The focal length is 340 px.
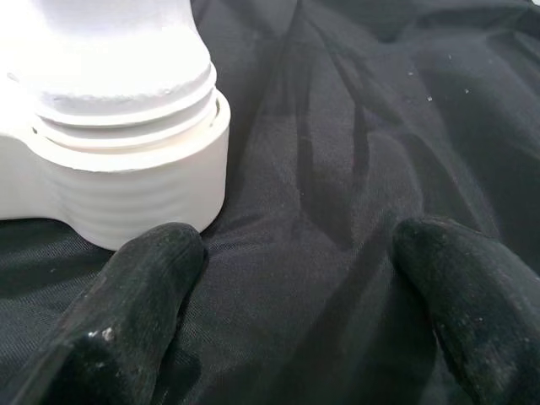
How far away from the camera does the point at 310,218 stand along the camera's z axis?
117 mm

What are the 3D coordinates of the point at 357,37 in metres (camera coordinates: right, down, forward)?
(0.059, -0.109, 0.232)

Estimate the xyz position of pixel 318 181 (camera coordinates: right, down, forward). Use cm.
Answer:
(1.8, -0.6, 12.9)

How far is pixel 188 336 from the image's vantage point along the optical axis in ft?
0.281

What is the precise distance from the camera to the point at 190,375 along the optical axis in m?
0.080

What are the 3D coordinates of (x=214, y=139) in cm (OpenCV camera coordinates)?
(-1.4, -1.5, 8.6)

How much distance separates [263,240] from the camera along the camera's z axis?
0.355 ft

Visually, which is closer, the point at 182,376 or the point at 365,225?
the point at 182,376

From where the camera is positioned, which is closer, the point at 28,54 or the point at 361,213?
the point at 28,54

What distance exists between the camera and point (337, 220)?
0.116 m

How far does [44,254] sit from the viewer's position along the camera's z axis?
0.100 m

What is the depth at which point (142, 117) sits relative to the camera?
71 millimetres

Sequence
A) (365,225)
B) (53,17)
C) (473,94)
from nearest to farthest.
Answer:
(53,17)
(365,225)
(473,94)

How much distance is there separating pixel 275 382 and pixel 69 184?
66 millimetres

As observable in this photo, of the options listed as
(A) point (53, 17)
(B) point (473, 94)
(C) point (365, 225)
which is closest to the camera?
(A) point (53, 17)

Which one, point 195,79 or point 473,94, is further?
point 473,94

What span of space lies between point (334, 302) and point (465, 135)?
11.4cm

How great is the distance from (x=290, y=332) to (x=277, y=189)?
0.173 feet

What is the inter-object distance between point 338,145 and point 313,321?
8.0 cm

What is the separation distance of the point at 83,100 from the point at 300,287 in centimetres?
7.0

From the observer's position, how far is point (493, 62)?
0.213 metres

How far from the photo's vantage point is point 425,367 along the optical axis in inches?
3.28
